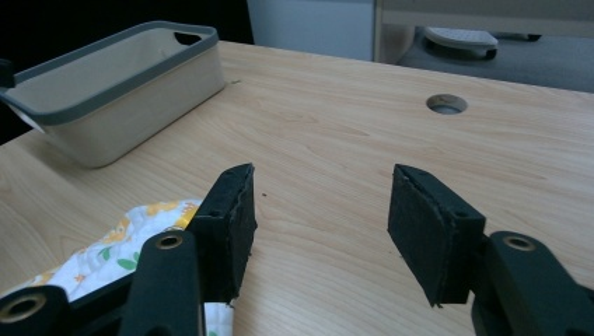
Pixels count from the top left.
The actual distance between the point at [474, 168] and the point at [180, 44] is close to 518 mm.
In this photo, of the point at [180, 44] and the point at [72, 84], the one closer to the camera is the point at [72, 84].
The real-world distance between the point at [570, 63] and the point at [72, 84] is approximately 1947 mm.
